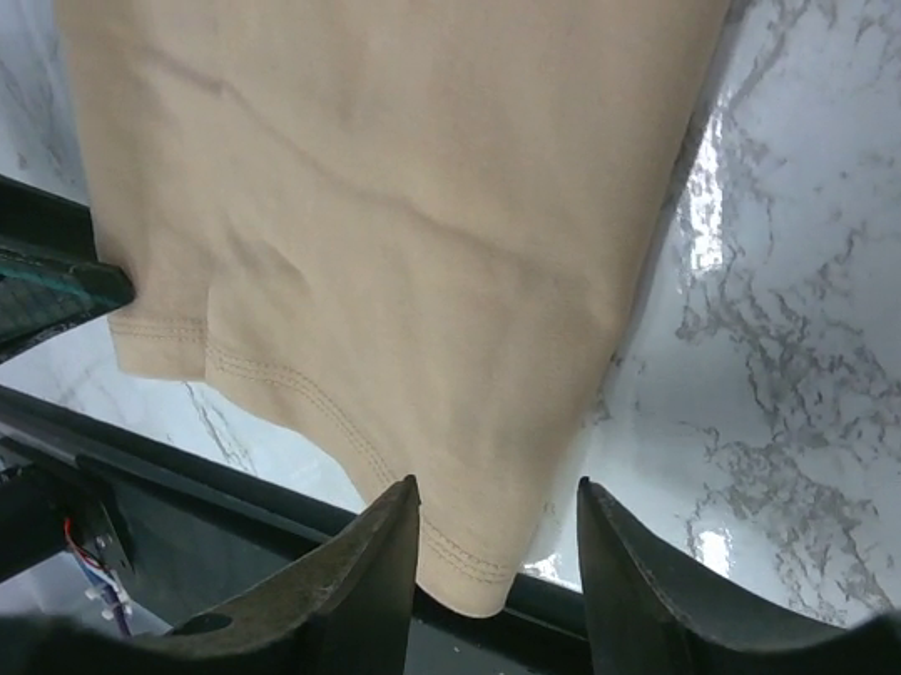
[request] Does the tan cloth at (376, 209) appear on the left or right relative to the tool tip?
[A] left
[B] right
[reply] A
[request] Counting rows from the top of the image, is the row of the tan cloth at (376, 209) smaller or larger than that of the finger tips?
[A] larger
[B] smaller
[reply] B
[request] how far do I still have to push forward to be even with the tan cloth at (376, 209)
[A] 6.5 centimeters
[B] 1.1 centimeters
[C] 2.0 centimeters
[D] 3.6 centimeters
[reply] A
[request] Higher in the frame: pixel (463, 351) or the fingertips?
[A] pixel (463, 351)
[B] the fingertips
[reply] A
